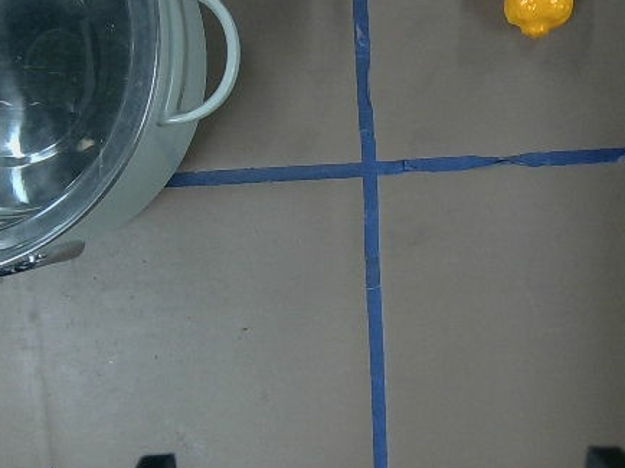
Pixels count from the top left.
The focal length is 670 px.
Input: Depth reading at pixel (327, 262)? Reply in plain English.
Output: Along the camera's viewing axis, pixel (327, 262) is 46.7 cm out.
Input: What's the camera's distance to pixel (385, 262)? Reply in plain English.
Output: Measured from the camera, pixel (385, 262) is 46.6 cm away.
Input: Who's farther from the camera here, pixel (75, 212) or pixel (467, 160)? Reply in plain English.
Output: Between pixel (75, 212) and pixel (467, 160), the one lying at greater depth is pixel (467, 160).
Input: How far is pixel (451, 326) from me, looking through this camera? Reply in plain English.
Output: From where the picture was taken, pixel (451, 326) is about 47.1 cm away.
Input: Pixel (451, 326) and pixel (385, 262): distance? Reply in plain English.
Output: distance from pixel (451, 326) to pixel (385, 262) is roughly 6.6 cm
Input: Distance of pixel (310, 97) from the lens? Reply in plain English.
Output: The range from the camera to pixel (310, 97) is 45.1 cm.
